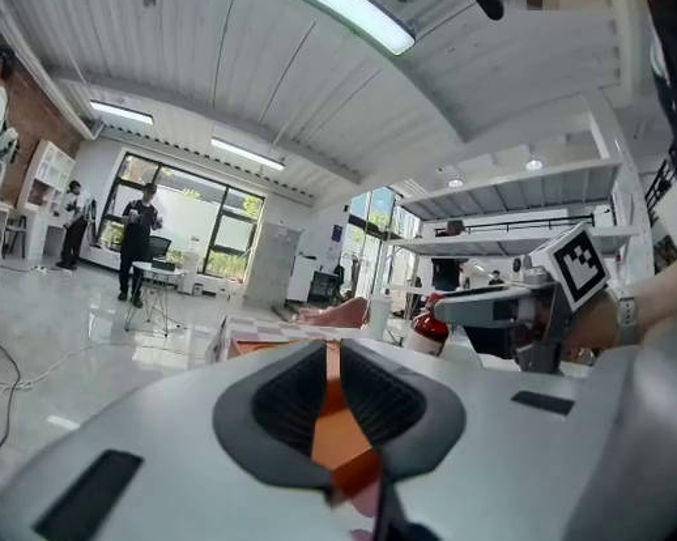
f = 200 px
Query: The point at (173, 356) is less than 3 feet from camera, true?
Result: no
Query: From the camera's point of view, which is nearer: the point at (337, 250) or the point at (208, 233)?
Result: the point at (208, 233)
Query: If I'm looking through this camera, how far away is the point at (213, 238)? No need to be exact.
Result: approximately 13 feet
